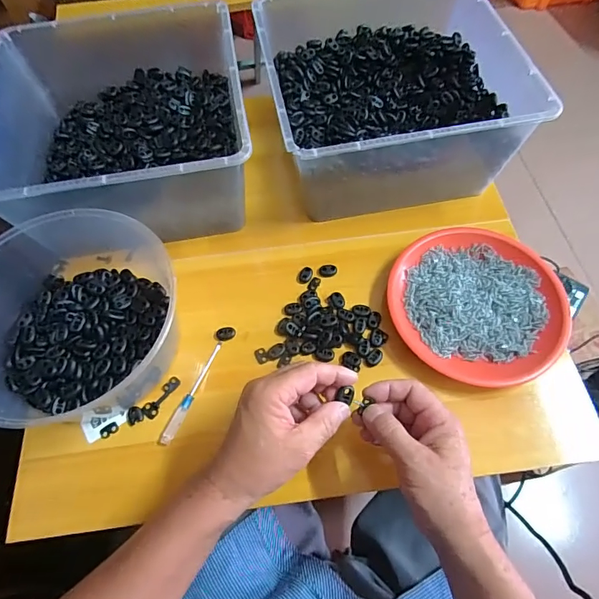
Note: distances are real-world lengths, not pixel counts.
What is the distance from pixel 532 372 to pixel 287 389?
0.274 m

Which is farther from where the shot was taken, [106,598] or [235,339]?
[235,339]

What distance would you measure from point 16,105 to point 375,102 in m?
0.467

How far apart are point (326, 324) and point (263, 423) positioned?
0.579 ft

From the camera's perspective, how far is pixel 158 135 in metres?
0.555

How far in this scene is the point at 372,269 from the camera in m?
0.521

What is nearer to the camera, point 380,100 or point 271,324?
point 271,324

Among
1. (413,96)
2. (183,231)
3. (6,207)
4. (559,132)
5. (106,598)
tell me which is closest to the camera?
(106,598)

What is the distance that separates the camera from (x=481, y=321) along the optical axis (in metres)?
0.467

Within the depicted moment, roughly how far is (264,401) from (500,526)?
1.281ft

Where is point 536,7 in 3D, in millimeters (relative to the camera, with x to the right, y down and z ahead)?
(943, -1162, 1672)

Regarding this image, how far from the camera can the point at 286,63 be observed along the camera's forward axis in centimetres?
60.0

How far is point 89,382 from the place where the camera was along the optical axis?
0.452m

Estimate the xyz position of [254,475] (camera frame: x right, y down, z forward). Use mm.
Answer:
(-34, 132, 314)

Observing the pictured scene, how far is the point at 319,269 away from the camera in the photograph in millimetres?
523

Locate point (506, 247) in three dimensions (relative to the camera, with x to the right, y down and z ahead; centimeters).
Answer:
(25.1, -6.3, 50.8)

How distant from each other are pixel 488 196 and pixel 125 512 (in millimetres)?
569

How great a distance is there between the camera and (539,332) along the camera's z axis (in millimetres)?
464

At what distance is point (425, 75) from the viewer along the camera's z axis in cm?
59.0

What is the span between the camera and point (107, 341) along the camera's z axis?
46.6cm

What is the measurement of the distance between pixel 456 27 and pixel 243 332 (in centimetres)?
52.4

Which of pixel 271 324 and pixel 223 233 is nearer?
pixel 271 324

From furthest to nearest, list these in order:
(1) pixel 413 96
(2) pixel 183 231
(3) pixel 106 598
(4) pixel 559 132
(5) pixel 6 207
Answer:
(4) pixel 559 132
(1) pixel 413 96
(2) pixel 183 231
(5) pixel 6 207
(3) pixel 106 598
